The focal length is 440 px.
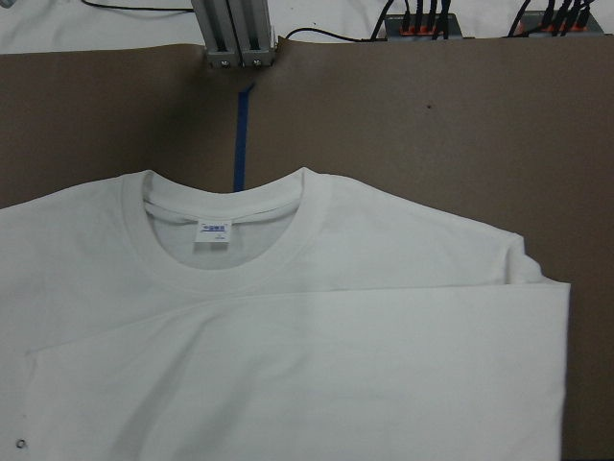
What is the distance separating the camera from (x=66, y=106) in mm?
452

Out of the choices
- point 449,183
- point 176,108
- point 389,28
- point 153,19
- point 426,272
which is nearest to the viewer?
point 426,272

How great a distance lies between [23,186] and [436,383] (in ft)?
1.376

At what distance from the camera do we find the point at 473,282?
386 mm

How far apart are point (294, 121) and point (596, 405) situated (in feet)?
1.182

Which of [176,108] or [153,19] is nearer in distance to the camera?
[176,108]

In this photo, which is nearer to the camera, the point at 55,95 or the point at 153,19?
the point at 55,95

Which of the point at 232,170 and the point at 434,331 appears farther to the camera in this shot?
the point at 232,170

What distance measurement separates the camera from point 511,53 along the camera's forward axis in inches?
17.99

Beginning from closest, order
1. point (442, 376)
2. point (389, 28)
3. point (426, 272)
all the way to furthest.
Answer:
point (442, 376), point (426, 272), point (389, 28)

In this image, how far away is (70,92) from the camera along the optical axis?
457 millimetres

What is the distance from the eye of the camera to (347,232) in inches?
15.90

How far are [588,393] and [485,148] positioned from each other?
229 mm

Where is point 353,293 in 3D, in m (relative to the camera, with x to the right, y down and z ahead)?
(0.040, 0.056, 0.387)

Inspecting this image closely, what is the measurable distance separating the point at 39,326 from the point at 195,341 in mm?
139

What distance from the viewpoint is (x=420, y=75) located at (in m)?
0.452

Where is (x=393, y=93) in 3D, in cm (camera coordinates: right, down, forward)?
(8.6, -13.6, 44.7)

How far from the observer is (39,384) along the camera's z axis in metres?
0.370

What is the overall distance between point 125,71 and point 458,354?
1.392ft

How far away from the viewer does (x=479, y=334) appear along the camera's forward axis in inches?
14.52

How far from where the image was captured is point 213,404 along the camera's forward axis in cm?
36.0

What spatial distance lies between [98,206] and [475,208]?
35.2 cm

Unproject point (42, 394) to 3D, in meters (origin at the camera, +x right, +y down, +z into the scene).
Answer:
(-0.220, 0.137, 0.367)
